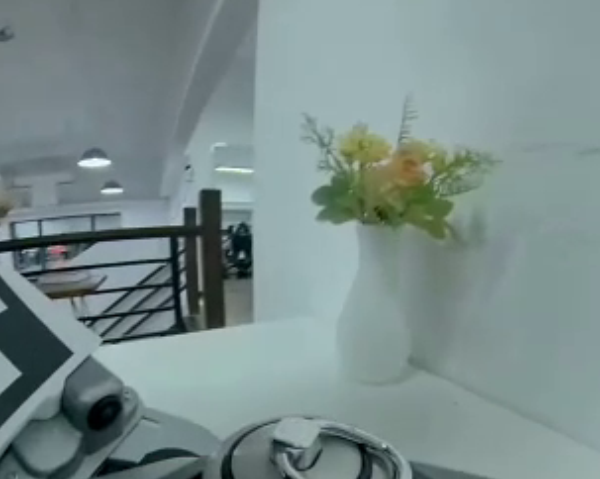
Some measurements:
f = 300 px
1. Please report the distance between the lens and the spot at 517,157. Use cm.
29.9 cm.
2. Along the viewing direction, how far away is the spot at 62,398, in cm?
9.3 cm.
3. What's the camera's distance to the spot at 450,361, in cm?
35.4 cm.
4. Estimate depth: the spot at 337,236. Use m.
0.607 m.
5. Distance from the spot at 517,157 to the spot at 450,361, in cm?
26.8 cm.
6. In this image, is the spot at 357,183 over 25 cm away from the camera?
Yes.
